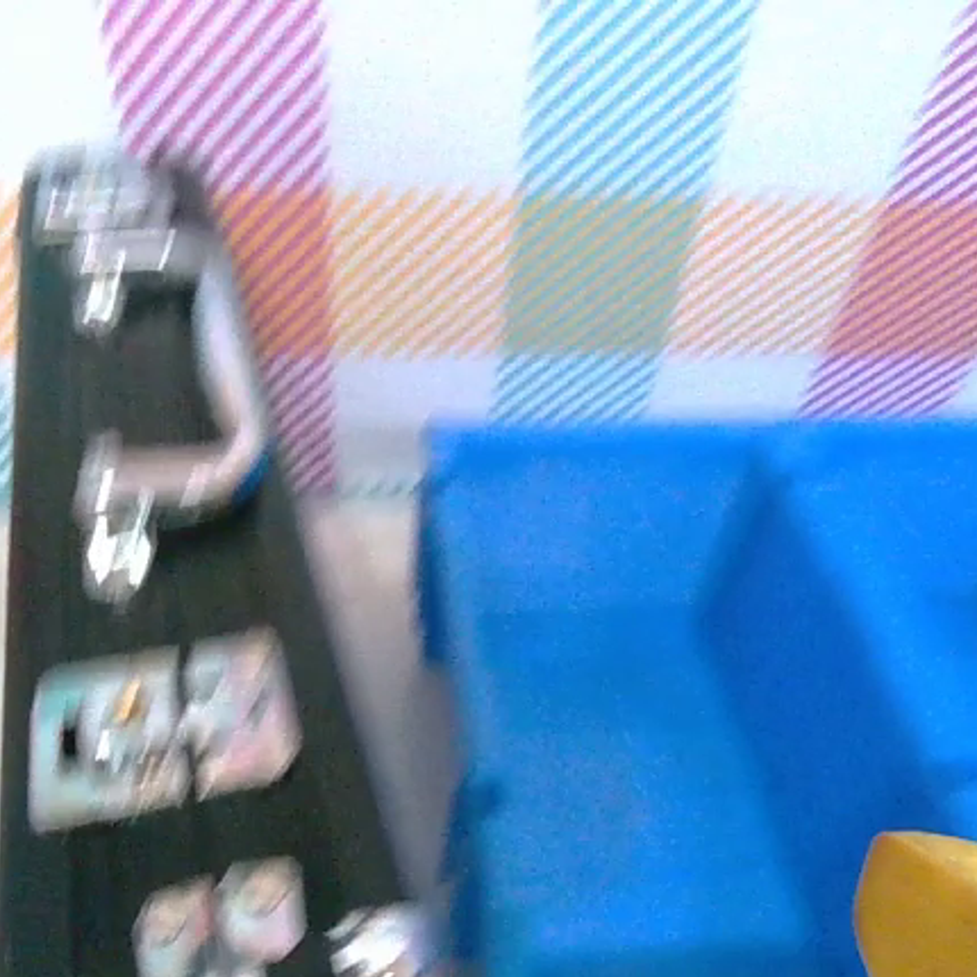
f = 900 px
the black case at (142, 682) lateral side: Left
